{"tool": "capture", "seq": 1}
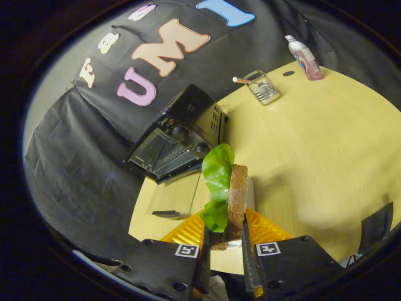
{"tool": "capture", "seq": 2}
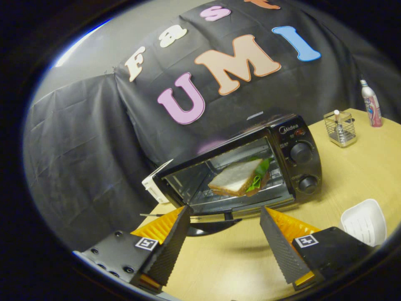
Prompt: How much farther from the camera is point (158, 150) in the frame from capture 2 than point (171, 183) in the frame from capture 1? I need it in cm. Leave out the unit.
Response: 50

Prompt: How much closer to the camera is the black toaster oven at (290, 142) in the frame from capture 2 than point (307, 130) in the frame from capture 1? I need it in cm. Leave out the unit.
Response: 6

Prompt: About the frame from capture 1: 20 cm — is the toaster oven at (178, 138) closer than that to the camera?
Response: No.

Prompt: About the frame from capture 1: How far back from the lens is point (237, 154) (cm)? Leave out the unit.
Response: 35

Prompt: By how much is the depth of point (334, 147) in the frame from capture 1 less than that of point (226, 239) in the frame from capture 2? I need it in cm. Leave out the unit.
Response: 8

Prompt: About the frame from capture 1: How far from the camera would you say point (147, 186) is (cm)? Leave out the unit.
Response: 72

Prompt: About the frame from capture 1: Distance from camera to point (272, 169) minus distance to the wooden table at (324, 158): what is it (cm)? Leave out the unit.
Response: 8

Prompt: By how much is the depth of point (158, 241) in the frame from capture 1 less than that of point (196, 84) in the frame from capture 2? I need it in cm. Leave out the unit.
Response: 61

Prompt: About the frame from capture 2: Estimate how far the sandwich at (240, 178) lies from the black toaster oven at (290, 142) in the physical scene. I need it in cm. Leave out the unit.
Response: 13

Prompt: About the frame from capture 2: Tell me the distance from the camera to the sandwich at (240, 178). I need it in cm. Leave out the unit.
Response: 26

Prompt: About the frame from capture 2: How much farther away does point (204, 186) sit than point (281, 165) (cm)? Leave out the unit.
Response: 22

